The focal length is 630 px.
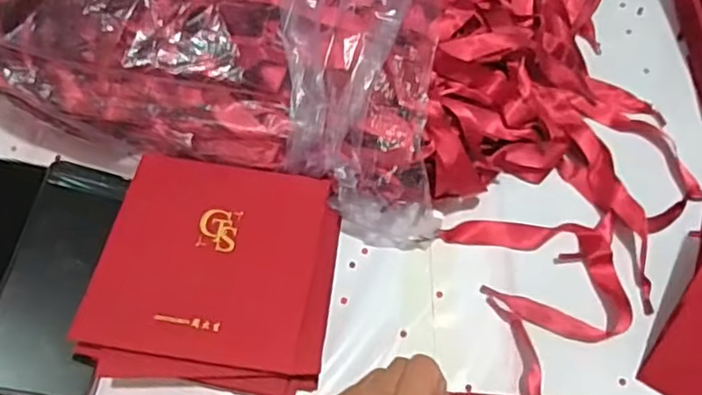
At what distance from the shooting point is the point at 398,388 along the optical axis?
36.6cm

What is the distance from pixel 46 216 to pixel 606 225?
41.9 cm

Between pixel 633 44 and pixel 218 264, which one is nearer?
pixel 218 264

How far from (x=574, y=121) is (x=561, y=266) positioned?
0.399ft

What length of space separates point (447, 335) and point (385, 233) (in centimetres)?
9.1

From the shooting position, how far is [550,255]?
18.89 inches

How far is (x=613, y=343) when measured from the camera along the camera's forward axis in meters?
0.448

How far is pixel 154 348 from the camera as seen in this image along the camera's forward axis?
1.314 feet

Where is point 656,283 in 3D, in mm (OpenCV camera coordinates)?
(231, 65, 471)

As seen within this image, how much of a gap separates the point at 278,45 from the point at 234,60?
38 mm

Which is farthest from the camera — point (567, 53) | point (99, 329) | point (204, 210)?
point (567, 53)

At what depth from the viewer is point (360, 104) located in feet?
1.405

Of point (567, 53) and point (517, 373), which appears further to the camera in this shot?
point (567, 53)

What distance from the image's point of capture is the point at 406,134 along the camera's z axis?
0.429 m

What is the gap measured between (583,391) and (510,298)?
0.079m

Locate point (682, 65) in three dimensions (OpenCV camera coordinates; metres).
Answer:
(0.297, -0.119, 0.550)

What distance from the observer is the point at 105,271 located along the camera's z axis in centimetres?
41.2

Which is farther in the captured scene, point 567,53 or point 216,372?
point 567,53

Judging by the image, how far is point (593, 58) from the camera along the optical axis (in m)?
0.560

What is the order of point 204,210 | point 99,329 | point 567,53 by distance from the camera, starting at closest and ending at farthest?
point 99,329 < point 204,210 < point 567,53

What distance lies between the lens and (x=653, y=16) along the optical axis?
0.575 meters

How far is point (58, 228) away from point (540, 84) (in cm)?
38.4

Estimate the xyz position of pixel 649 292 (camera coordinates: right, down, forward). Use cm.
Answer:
(22.4, 7.1, 46.7)
